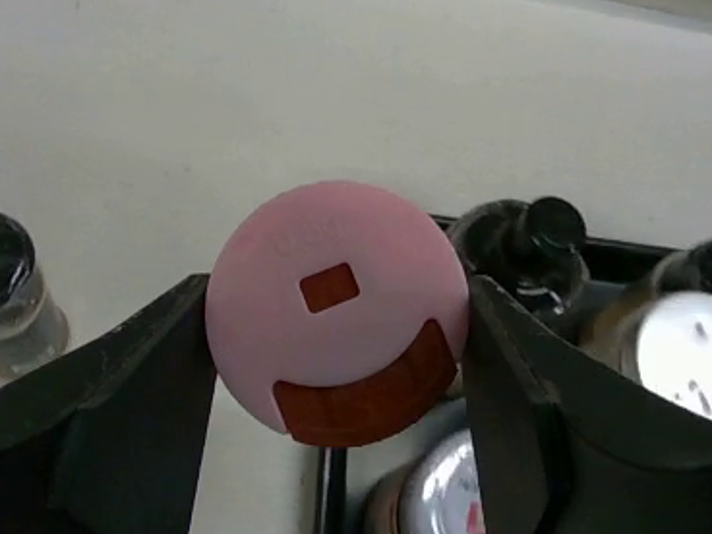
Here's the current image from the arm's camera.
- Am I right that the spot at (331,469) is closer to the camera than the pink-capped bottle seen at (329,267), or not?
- No.
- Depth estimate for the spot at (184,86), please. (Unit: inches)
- I'd say 17.0in.
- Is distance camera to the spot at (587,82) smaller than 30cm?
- No.
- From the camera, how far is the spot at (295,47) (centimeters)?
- Around 45.9cm.
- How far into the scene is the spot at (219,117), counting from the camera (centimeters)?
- 42.9cm, roughly.
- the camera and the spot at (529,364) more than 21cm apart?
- No.
